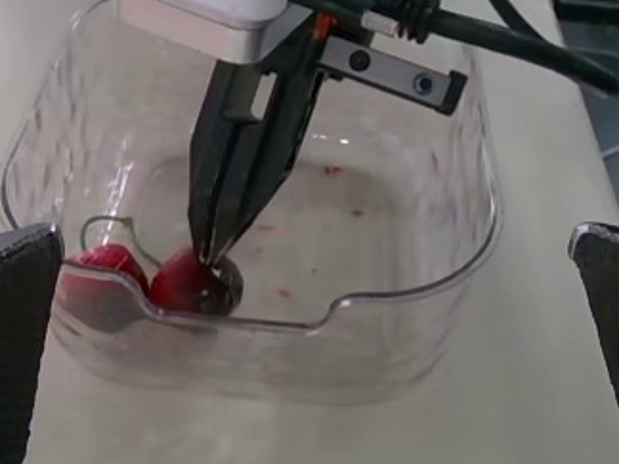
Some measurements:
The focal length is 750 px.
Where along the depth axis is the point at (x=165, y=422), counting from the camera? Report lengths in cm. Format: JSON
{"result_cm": 24.7}
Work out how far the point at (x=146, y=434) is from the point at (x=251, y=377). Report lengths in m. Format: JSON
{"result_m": 0.040}
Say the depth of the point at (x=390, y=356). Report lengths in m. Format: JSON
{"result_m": 0.269}
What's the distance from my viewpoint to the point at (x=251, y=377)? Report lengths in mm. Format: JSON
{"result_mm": 259}
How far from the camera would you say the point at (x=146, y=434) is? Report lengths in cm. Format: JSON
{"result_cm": 24.4}
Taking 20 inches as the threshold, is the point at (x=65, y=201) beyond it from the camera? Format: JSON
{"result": false}
